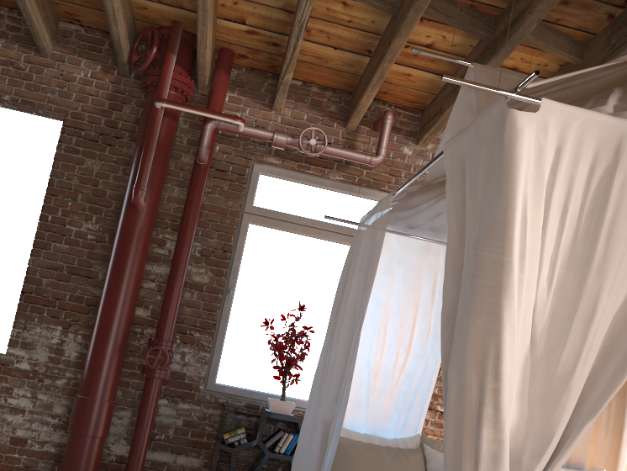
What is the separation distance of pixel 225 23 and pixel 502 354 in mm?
3801

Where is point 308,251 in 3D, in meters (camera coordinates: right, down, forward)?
(-0.04, 0.12, 5.77)

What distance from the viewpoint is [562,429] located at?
6.89 feet

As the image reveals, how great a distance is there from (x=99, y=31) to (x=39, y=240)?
64.5 inches

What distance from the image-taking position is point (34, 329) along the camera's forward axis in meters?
5.30

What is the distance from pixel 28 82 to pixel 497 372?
4.63m

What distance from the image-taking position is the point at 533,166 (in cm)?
222

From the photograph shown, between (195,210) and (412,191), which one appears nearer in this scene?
(412,191)

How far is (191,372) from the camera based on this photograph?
5.40 m

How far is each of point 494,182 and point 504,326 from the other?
17.8 inches

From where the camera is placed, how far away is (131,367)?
5.35 metres

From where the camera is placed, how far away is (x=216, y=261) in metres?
5.56

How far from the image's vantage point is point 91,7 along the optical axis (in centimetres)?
539

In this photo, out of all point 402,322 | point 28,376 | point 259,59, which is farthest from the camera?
point 259,59

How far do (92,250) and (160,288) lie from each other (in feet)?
1.83

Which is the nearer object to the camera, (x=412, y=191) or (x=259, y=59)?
(x=412, y=191)

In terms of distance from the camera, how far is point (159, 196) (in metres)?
5.35

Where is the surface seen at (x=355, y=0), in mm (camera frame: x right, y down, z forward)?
(248, -1429, 4650)

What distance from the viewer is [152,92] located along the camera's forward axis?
541 centimetres

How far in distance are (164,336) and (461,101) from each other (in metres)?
2.76

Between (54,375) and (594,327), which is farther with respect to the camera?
(54,375)

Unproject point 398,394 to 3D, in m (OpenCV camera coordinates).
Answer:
(0.50, 0.93, 4.26)

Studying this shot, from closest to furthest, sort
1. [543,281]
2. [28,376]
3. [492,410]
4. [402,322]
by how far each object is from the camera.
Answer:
[492,410] < [543,281] < [402,322] < [28,376]
